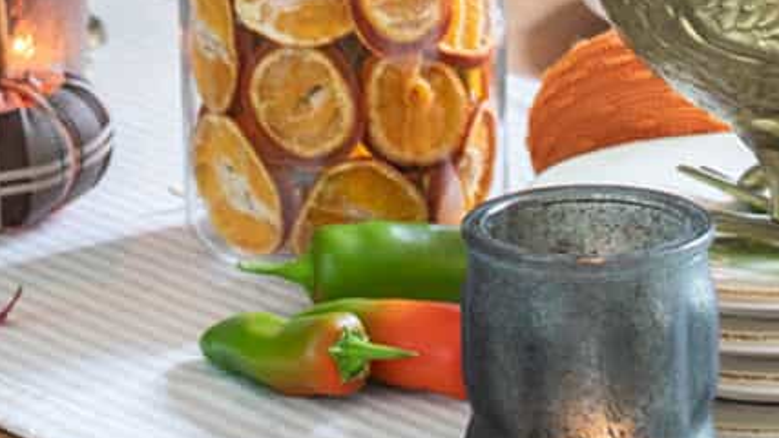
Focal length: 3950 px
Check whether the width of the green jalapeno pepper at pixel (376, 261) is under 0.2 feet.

Yep.

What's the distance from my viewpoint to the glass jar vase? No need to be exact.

Roughly 5 feet.

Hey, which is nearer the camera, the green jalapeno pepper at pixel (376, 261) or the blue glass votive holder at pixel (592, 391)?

The blue glass votive holder is nearer.

